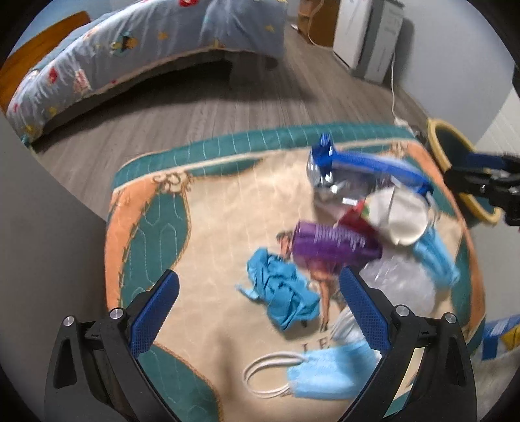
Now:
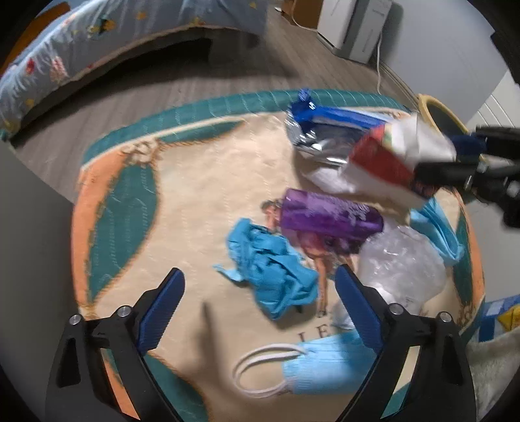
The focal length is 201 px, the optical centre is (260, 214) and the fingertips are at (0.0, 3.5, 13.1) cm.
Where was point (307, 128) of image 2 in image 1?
[326, 172]
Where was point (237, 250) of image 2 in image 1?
[254, 274]
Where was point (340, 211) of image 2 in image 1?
[342, 239]
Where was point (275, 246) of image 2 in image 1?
[286, 272]
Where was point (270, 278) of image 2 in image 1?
[280, 297]
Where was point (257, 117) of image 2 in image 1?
[275, 154]
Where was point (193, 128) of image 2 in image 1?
[218, 163]
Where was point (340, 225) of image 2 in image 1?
[342, 251]
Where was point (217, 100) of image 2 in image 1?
[239, 136]
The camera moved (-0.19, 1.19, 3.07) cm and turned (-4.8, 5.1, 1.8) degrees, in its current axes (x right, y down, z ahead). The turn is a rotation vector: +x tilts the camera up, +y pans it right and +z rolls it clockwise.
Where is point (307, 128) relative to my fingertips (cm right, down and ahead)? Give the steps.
Match in image 1: (326, 172)
Lens distortion: too large to triangulate
Estimated depth: about 15.3 cm
Right of the camera: about 3.9 cm
Down from the camera: about -7.2 cm
From the fingertips = (right, down, depth) - fingertips = (3.9, -7.2, 15.3) - (0.0, 3.5, 13.1) = (3.9, -10.7, 2.2) cm
If I closed now, would that point be between the fingertips? no
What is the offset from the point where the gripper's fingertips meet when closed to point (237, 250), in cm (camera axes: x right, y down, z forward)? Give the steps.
Match in image 1: (254, 274)
Lens distortion: small
With the camera's turn undone = (254, 274) rotated by (4.8, -5.1, -1.8) degrees = (238, 257)
Disparity in y = 257 - 250 = 7 px, too small to triangulate
Estimated depth: about 13.1 cm
Right of the camera = (x - centre x) * depth / focal length = (237 - 260) * 13.1 / 201 = -1.5 cm
Down from the camera = (y - centre y) * depth / focal length = (250 - 214) * 13.1 / 201 = 2.3 cm
From the fingertips = (right, down, depth) - fingertips = (-1.5, 2.3, 13.1) - (0.0, 3.5, 13.1) = (-1.5, -1.2, 0.0) cm
If I closed now, would that point be between the fingertips? yes
